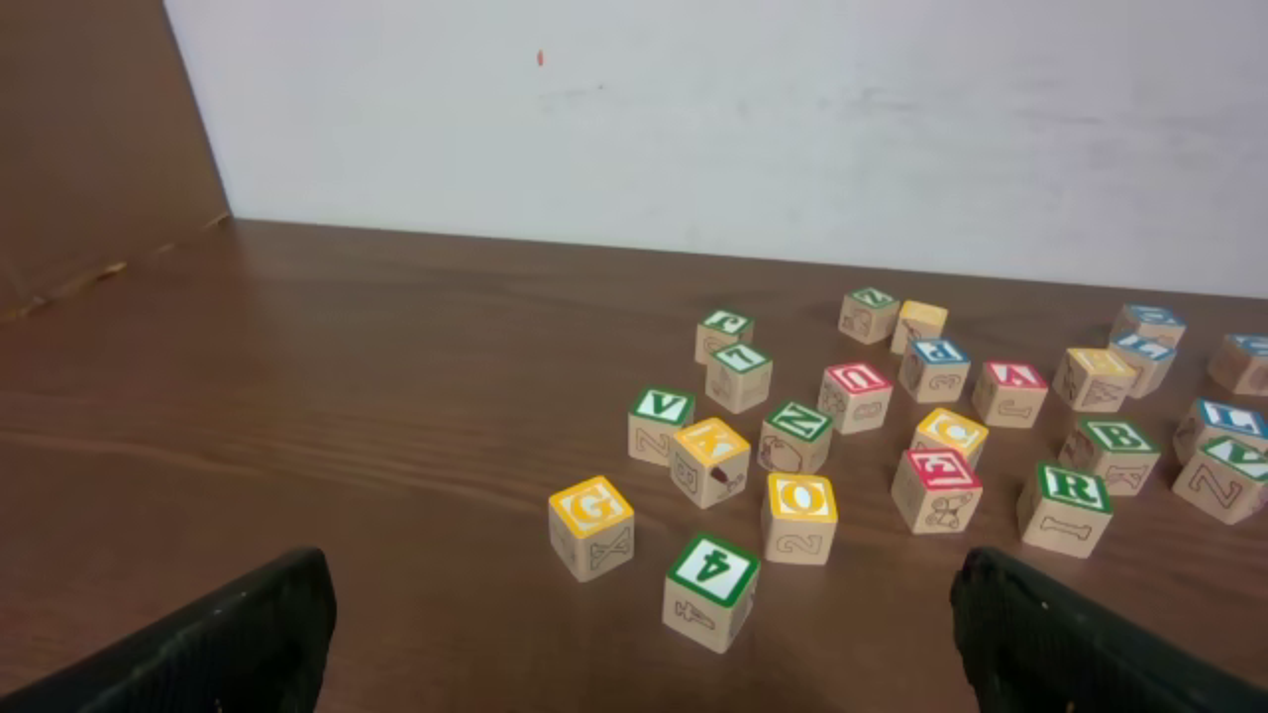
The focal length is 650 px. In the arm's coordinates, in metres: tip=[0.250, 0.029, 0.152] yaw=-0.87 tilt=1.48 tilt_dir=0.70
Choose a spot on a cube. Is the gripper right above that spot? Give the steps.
Cube: pixel (1062, 506)
Spot straight below the gripper: below the picture
Gap right in the picture ≈ 0.204 m
Gap up in the picture ≈ 0.155 m
Picture right, in the arm's axes = (cos(yaw), sin(yaw)) = (cos(-0.87), sin(-0.87)) = (0.645, -0.764)
Picture up, in the arm's axes = (-sin(yaw), cos(yaw)) = (0.764, 0.645)
Move = gap right * picture right + gap up * picture up = 0.204 * (0.645, -0.764) + 0.155 * (0.764, 0.645) = (0.250, -0.056) m
Target = tip + move = (0.250, 0.029) + (0.250, -0.056) = (0.500, -0.027) m
Length of the move = sqrt(0.250^2 + (-0.056)^2) = 0.256 m
Lined up (within 0.02 m)? 0.256 >= 0.02, so no
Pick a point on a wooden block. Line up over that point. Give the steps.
Wooden block: pixel (591, 513)
Spot straight below the gripper: below the picture
Gap right in the picture ≈ -0.015 m
Gap up in the picture ≈ 0.145 m
Picture right, in the arm's axes = (cos(yaw), sin(yaw)) = (cos(-0.87), sin(-0.87)) = (0.645, -0.764)
Picture up, in the arm's axes = (-sin(yaw), cos(yaw)) = (0.764, 0.645)
Move = gap right * picture right + gap up * picture up = -0.015 * (0.645, -0.764) + 0.145 * (0.764, 0.645) = (0.101, 0.105) m
Target = tip + move = (0.250, 0.029) + (0.101, 0.105) = (0.351, 0.134) m
Length of the move = sqrt(0.101^2 + 0.105^2) = 0.146 m
Lined up to begin with (within 0.02 m)? 0.146 >= 0.02, so no
